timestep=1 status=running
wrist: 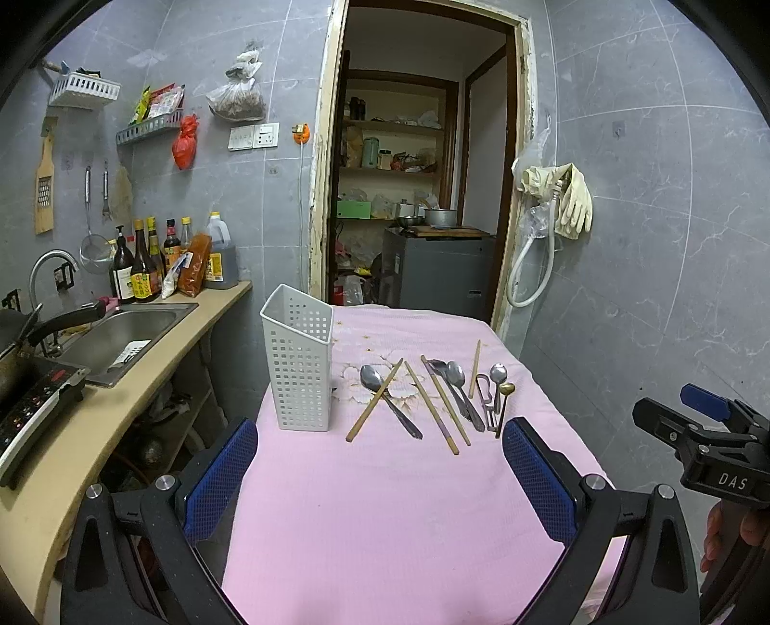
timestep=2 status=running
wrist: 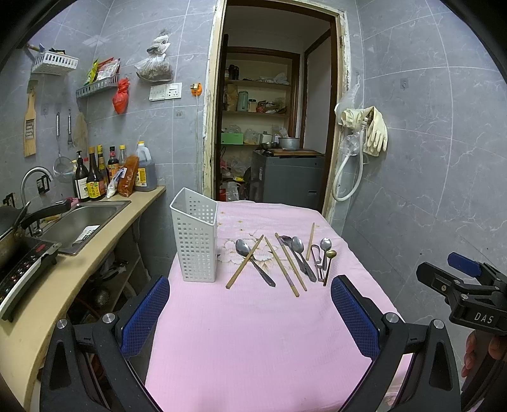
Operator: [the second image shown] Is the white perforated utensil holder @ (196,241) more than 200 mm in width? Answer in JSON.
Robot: {"answer": false}
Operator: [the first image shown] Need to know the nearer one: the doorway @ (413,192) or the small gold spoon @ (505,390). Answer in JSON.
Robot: {"answer": "small gold spoon"}
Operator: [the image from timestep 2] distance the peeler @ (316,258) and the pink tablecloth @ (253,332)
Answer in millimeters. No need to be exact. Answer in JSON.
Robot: {"answer_mm": 275}
